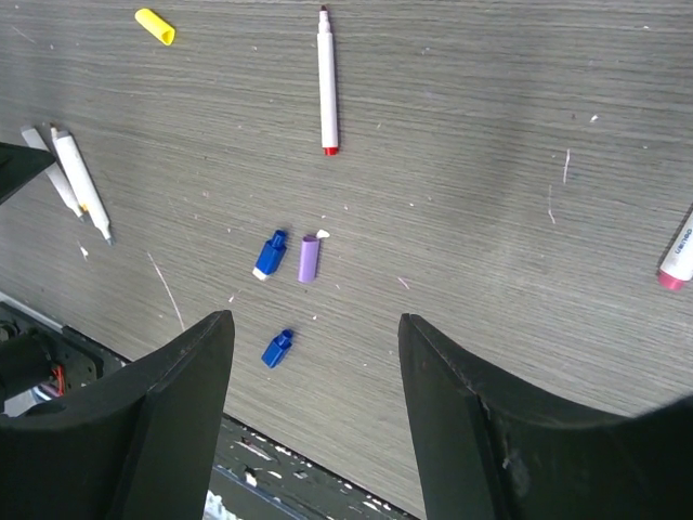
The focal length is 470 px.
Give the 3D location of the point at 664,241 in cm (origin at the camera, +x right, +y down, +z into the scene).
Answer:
(15.3, -0.9, 23.3)

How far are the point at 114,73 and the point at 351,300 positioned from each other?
0.268m

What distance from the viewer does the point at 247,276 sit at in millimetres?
361

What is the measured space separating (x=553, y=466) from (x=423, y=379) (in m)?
0.061

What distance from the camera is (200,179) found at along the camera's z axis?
0.358 meters

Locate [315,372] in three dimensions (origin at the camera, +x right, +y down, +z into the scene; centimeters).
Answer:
(-2.4, 8.5, 35.4)

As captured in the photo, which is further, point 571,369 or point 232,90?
point 232,90

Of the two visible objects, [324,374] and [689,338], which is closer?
[689,338]

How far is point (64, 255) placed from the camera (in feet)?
1.540

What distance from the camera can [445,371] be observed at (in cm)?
9.5

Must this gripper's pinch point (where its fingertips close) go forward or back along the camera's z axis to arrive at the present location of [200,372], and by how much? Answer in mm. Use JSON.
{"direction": "back", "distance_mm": 40}

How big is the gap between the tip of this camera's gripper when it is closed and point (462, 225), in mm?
154

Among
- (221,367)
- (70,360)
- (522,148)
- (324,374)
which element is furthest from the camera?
(70,360)

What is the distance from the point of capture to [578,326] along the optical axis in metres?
0.260

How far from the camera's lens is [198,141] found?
1.143ft

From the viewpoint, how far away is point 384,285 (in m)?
0.308

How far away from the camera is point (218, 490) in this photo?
44.4 centimetres

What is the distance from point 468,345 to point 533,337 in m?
0.038

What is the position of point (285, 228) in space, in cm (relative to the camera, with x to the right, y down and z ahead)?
(-4.4, -2.3, 33.3)

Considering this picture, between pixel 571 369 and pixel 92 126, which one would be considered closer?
pixel 571 369

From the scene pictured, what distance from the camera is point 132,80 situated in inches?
14.35

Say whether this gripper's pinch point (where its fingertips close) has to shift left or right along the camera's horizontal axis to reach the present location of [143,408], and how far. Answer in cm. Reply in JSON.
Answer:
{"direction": "left", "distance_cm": 2.2}

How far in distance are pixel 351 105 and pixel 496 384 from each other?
232 mm

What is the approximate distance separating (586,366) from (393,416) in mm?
131

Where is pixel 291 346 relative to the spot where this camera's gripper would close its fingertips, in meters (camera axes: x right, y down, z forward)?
(-0.031, 0.046, 0.208)

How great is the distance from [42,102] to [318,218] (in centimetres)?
31.0

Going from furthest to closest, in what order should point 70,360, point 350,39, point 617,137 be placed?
point 70,360 → point 350,39 → point 617,137
